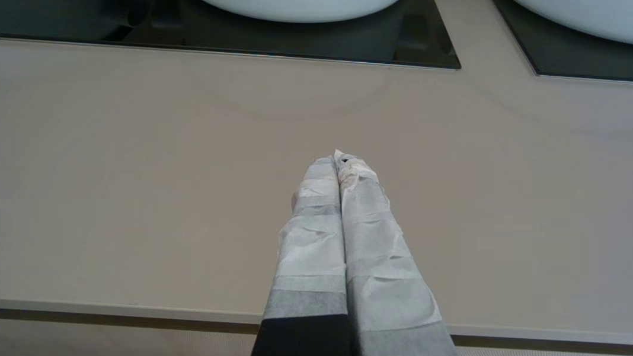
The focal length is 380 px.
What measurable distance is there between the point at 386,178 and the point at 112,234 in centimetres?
20.1

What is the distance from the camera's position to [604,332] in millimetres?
233

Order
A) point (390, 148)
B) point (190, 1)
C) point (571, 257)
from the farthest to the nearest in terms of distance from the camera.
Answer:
point (190, 1)
point (390, 148)
point (571, 257)

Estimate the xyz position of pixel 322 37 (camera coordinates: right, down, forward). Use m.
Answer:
(0.006, -0.152, 0.416)

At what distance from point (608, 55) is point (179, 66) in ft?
1.53

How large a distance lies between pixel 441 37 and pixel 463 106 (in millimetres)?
117

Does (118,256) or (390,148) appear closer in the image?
(118,256)

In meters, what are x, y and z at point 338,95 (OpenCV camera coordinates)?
(0.021, -0.077, 0.359)

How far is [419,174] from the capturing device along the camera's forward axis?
0.30 meters

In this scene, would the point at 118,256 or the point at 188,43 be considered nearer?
the point at 118,256

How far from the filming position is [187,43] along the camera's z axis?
0.39 meters

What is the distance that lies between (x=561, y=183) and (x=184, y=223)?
0.29 metres

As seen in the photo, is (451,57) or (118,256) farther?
(451,57)

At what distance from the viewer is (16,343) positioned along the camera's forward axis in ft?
0.72

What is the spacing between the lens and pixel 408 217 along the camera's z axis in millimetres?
276

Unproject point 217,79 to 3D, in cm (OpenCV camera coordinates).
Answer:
(-9.5, -9.4, 36.2)

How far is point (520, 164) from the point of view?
31.9cm

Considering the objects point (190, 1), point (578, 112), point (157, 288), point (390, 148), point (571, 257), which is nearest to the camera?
point (157, 288)

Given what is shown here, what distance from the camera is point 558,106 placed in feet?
1.22

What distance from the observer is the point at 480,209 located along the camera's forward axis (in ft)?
0.94

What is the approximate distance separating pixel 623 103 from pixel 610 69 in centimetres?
5.7

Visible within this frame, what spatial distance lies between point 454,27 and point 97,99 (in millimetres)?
392

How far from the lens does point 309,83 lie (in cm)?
36.6
